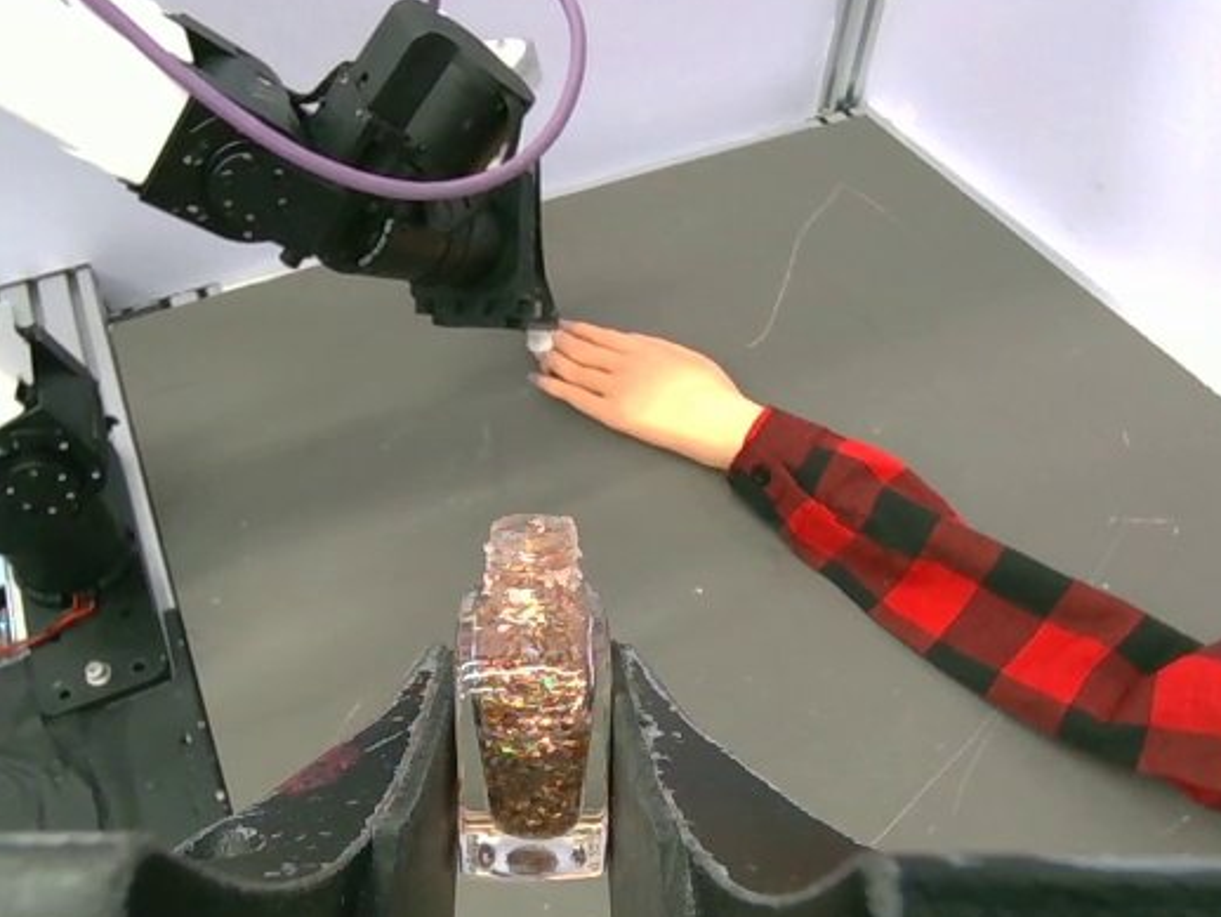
1. How wide is the glitter bottle at pixel <533, 640> where the fingers would close on it?
2.0 centimeters.
2. Tell me how long the glitter bottle at pixel <533, 640> is, end to end.
1: 11.0 centimeters 2: 5.3 centimeters
2: 5.3 centimeters
3. Please report the distance between the lens and the glitter bottle at pixel <533, 640>.
1: 11.9 centimeters 2: 7.0 centimeters
1: 11.9 centimeters
